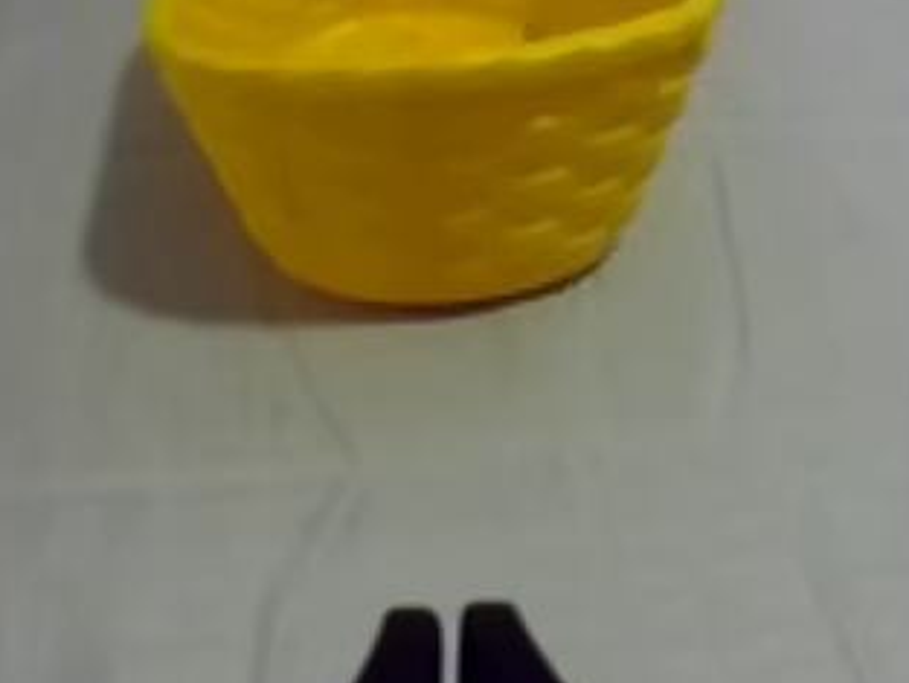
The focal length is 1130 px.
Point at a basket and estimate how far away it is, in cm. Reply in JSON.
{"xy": [431, 132], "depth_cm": 32.7}
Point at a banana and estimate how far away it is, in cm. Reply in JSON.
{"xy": [396, 30], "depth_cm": 51.8}
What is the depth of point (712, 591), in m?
0.326
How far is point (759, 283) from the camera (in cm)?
41.7
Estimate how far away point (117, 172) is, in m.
0.475
